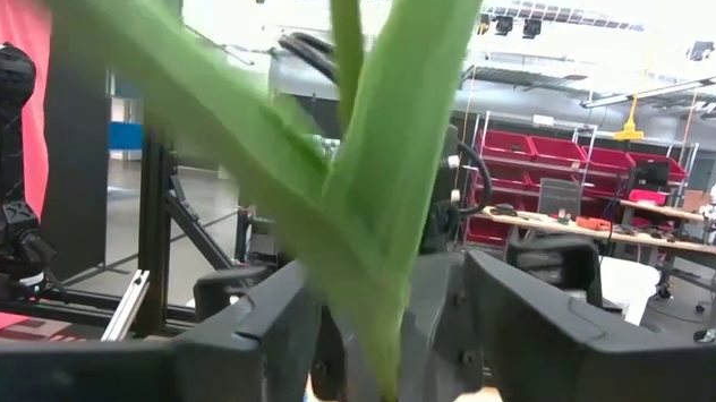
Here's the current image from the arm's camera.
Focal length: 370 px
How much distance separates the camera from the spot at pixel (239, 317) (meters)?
0.065 m.

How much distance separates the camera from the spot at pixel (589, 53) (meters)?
4.167 m.

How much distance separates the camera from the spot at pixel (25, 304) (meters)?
0.591 m.

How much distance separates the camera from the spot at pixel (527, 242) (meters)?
0.169 m.

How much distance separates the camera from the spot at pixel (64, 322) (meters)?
0.587 m.

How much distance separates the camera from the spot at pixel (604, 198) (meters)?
3.836 m.

